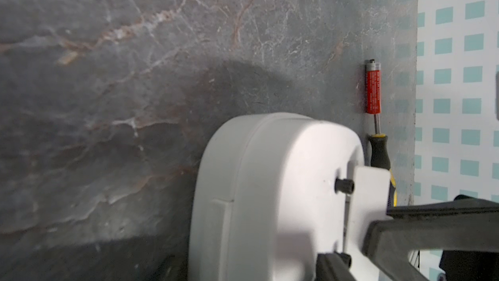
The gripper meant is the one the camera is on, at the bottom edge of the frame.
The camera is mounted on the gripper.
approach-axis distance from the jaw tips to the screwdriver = 177 mm
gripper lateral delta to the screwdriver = Right by 138 mm
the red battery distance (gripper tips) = 235 mm
